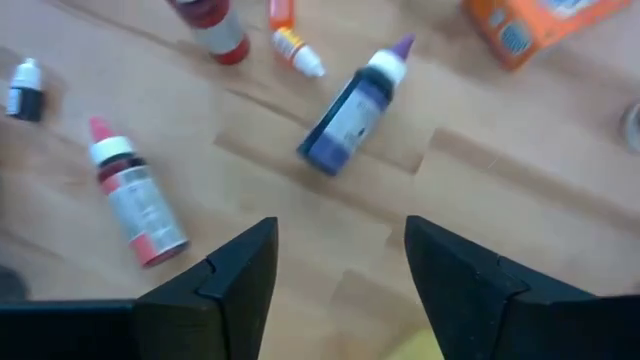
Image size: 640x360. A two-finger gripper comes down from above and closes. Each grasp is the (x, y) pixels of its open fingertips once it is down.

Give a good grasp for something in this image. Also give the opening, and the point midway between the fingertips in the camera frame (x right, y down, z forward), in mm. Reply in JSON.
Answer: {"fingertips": [[332, 85], [391, 127]], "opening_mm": 55, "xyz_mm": [33, -54, 248]}

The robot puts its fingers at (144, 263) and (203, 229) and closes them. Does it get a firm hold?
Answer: No

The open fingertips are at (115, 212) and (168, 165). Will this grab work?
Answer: Yes

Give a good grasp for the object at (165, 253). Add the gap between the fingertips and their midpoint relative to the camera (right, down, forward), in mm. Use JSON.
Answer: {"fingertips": [[130, 249], [162, 146]], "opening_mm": 83, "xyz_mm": [-131, 16, 248]}

